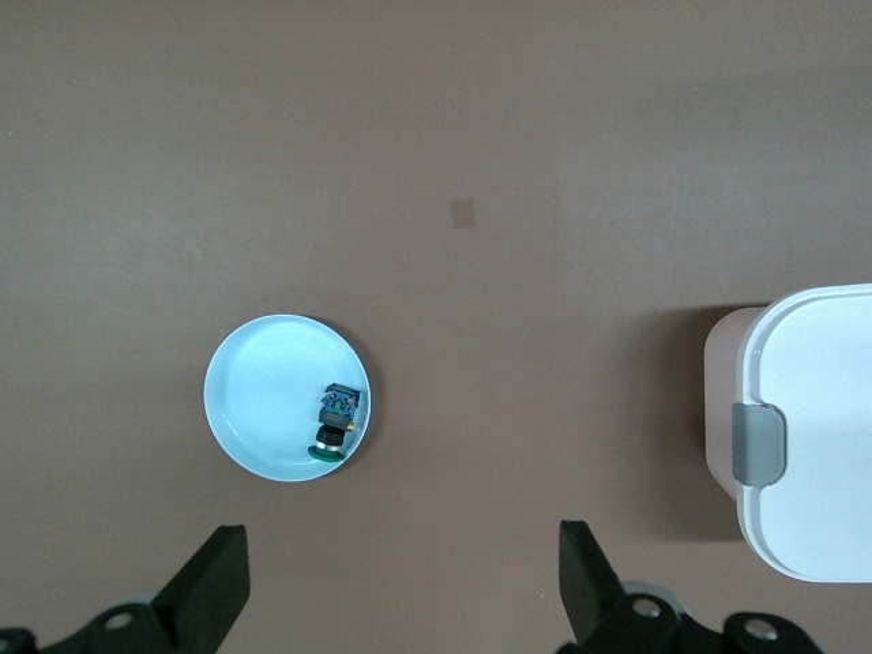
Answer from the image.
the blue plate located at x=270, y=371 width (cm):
18.3
